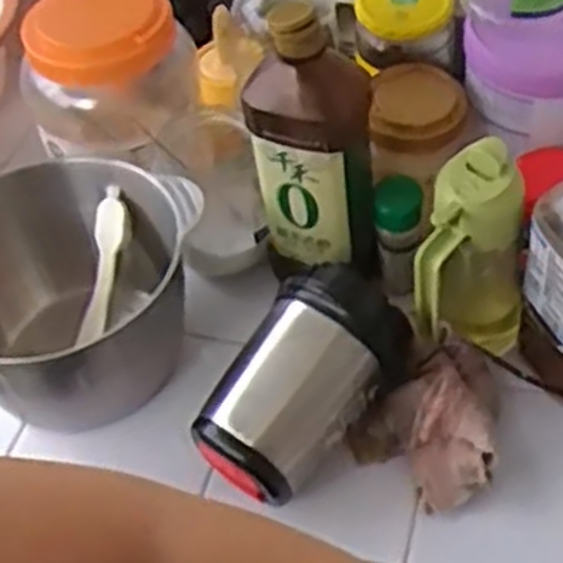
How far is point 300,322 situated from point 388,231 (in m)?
0.12

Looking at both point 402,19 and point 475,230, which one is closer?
point 475,230

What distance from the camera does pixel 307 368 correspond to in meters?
0.68

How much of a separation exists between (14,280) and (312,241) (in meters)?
0.23

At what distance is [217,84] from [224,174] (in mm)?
124

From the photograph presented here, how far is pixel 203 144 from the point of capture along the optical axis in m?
0.81

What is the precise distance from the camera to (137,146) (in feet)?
2.59

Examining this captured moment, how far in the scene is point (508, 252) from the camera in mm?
676

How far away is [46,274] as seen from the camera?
31.47 inches

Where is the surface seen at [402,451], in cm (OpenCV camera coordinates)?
(9.0, 12.2, 70.5)

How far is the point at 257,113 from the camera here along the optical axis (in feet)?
2.17

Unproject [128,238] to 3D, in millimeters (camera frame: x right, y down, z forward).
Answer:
(-121, -37, 792)

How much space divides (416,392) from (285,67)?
9.94 inches

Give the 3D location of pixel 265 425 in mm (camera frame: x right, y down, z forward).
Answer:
(-9, 96, 671)

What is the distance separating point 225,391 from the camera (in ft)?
2.22

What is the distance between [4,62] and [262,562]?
0.71m

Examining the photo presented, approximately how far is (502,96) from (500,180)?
0.12 metres

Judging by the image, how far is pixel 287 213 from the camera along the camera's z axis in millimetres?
729

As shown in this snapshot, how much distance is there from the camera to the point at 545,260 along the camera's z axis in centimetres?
62.4
